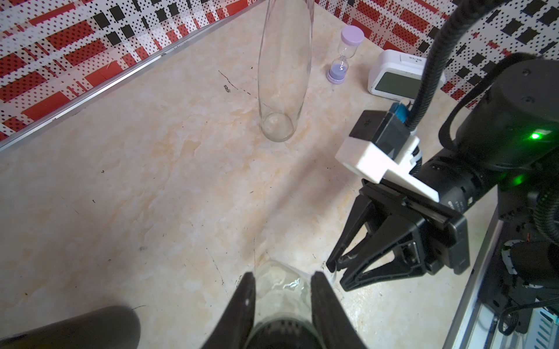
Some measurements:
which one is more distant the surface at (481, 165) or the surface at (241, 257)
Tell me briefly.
Probably the surface at (241, 257).
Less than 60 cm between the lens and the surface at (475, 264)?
Yep.
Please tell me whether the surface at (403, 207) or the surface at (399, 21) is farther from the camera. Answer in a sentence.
That's the surface at (399, 21).
